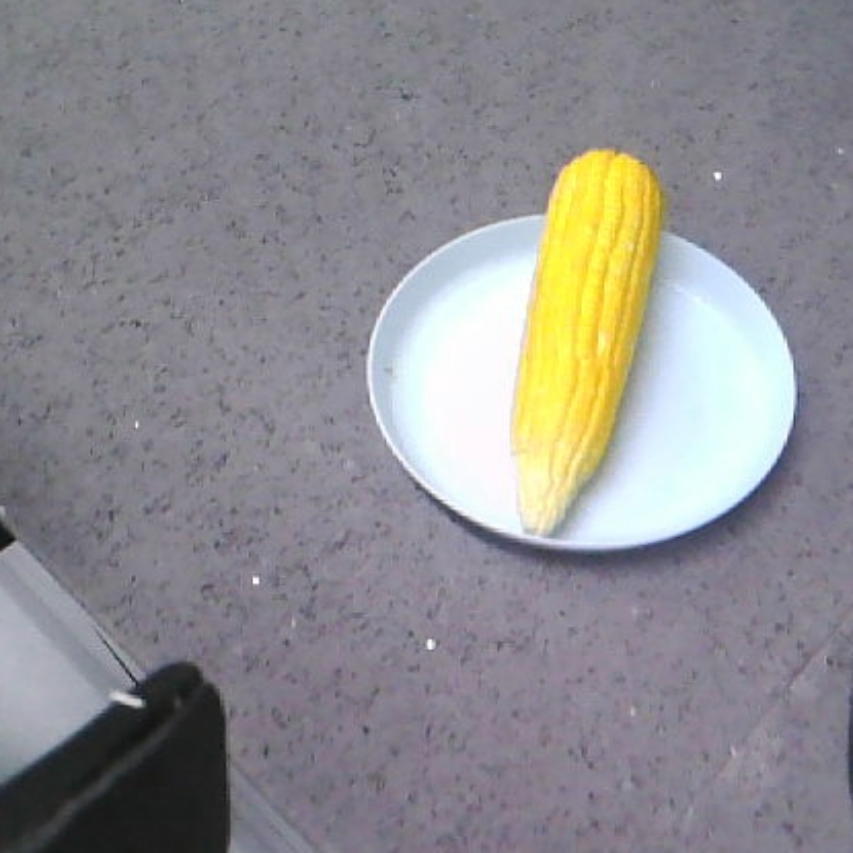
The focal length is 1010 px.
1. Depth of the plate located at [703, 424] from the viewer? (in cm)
Close to 44 cm.
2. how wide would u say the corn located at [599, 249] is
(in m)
I'd say 0.05 m.
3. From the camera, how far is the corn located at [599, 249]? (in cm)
That's 42 cm.
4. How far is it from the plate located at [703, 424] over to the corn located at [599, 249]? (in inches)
approx 3 in
